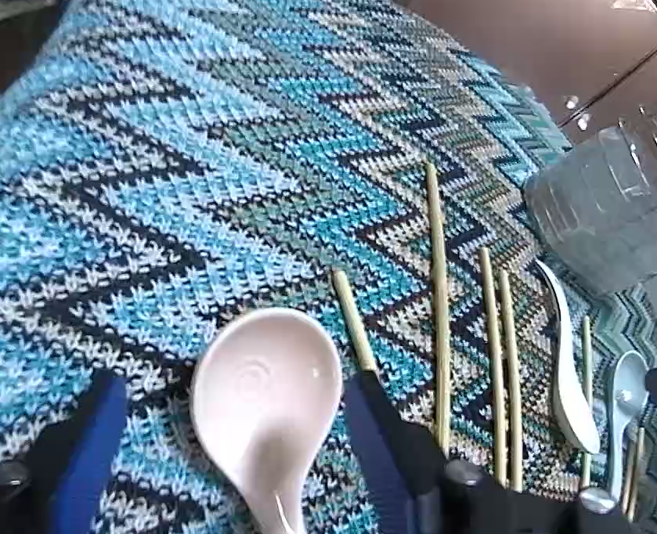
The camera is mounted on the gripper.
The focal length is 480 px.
Input: Is the camera more than 0.06 m away from the pink-white ceramic spoon located at 272,431? (yes/no)
Output: Yes
Input: Work out how far the surface at 351,246 is from the camera's viewpoint. Report lengths in meters. No need to be exact.
Output: 0.21 m
Input: Please verify whether the lens is less than 0.08 m from the zigzag knitted cloth located at 167,134. (yes/no)
Output: No
Input: Which one is more distant from the lens: the surface at 427,9 or the surface at 164,297?
Output: The surface at 427,9
Input: Depth check: which is nearer the camera, the surface at 2,489 or the surface at 98,69?
Output: The surface at 2,489
Input: From where this photo was taken, how far away is the surface at 555,340? Report lengths in meters. No need to be exact.
Output: 0.30 m
Input: Check whether the distance from the camera to the surface at 209,257 exceeds 0.28 m. (yes/no)
Output: No
